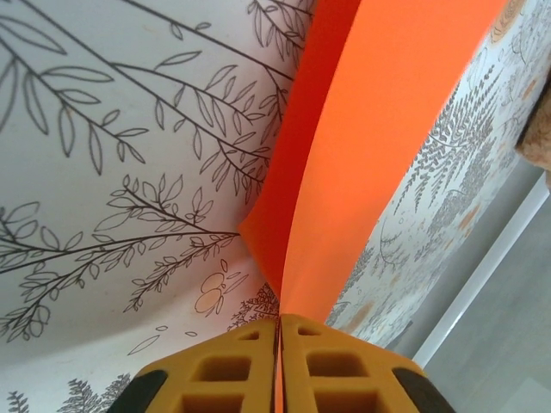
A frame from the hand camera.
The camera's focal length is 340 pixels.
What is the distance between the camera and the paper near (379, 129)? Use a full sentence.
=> The camera is separated from the paper near (379, 129) by 122 millimeters.
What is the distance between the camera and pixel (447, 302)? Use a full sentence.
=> The camera is separated from pixel (447, 302) by 651 millimeters.
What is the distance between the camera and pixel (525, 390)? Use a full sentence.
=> The camera is separated from pixel (525, 390) by 579 millimeters.
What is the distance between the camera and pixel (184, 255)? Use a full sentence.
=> The camera is separated from pixel (184, 255) by 89 millimeters.
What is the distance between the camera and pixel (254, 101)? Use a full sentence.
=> The camera is separated from pixel (254, 101) by 78 millimeters.
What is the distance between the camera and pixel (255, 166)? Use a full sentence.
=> The camera is separated from pixel (255, 166) by 91 millimeters.
